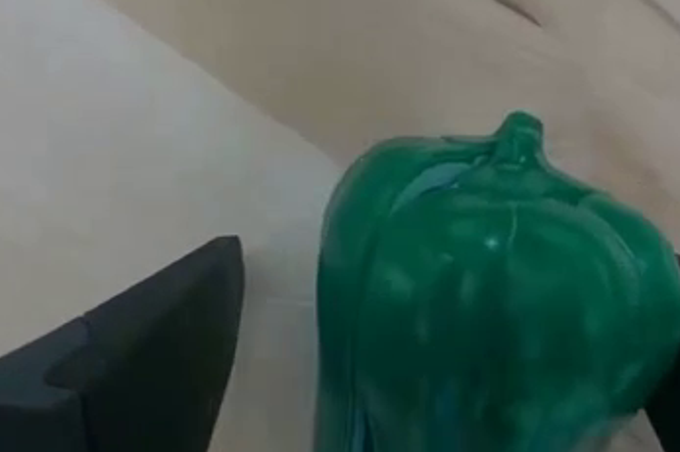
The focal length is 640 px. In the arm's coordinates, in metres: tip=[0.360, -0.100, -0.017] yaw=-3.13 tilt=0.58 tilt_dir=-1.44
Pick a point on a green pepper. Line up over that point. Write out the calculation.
Green pepper: pixel (488, 314)
Where the gripper would land: (425, 259)
Error right in the image ≈ 0.006 m
Error up in the image ≈ -0.007 m
Image right, in the arm's axes = (cos(yaw), sin(yaw)) = (cos(-3.13), sin(-3.13)) = (-1.000, -0.012)
Image up, in the arm's axes = (-sin(yaw), cos(yaw)) = (0.012, -1.000)
Move = error right * image right + error up * image up = 0.006 * (-1.000, -0.012) + (-0.007) * (0.012, -1.000) = (-0.006, 0.007) m
New position = tip + move = (0.360, -0.100) + (-0.006, 0.007) = (0.354, -0.093) m
Distance to move = sqrt((-0.006)^2 + 0.007^2) = 0.009 m
Already lined up (within 0.02 m)? 0.009 < 0.02, so yes
